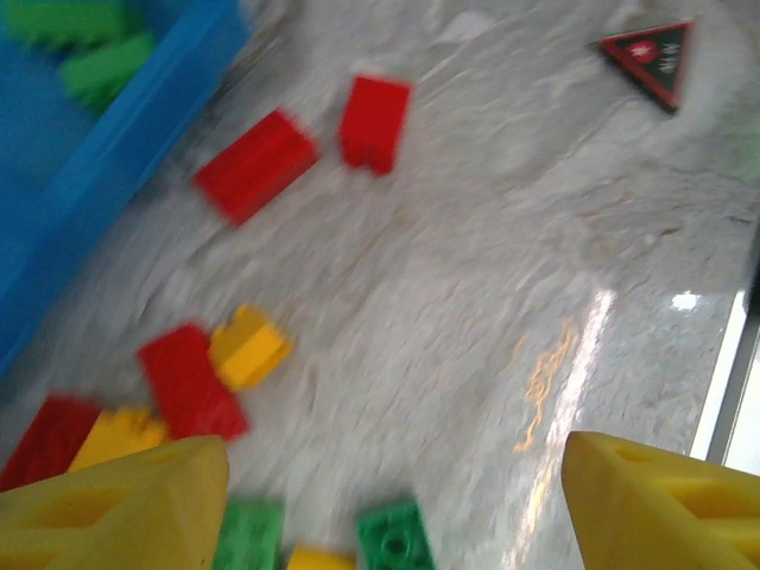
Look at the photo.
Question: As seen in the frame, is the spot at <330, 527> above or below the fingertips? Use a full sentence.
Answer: In the frame, the spot at <330, 527> is below the fingertips.

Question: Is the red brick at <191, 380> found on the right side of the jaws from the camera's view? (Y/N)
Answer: N

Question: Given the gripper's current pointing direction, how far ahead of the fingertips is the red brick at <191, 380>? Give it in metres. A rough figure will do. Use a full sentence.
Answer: The gripper's remaining advance to be level with the red brick at <191, 380> is 0.12 metres.

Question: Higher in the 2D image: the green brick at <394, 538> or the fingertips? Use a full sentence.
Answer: In the 2D image, the fingertips appear higher than the green brick at <394, 538>.

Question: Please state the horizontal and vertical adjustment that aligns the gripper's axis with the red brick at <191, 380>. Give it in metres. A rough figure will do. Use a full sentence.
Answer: The in-plane displacement from the gripper axis to the red brick at <191, 380> amounts to 0.10 metres to the left and 0.07 metres down.

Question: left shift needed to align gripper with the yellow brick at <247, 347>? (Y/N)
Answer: Y

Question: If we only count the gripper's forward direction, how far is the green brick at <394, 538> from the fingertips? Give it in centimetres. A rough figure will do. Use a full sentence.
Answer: Moving straight along its axis, the tool tip reaches the level of the green brick at <394, 538> after 8 centimetres.

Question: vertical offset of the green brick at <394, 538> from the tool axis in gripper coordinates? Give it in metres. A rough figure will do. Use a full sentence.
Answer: In the end effector's frame, the vertical correction needed to align with the green brick at <394, 538> is 0.13 metres down.

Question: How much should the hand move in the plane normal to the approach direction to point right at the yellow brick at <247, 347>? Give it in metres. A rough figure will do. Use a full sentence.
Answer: The in-plane displacement from the gripper axis to the yellow brick at <247, 347> amounts to 0.07 metres to the left and 0.05 metres down.

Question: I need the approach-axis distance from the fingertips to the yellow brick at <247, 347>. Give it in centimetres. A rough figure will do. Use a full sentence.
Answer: Along where the gripper points, the separation between its tips and the yellow brick at <247, 347> is 12 centimetres.

